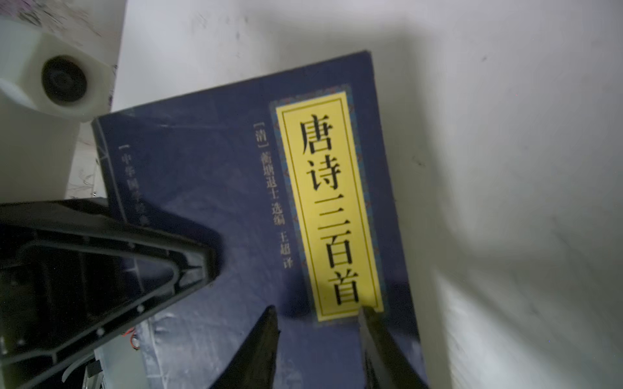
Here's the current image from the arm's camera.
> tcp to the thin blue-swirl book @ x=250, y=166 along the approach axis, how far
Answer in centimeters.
2.7 centimeters
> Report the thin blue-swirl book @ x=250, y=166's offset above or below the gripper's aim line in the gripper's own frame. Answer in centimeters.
5.5 centimeters up
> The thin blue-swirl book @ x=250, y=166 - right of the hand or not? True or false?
false
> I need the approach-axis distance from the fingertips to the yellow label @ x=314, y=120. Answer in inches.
1.2 inches
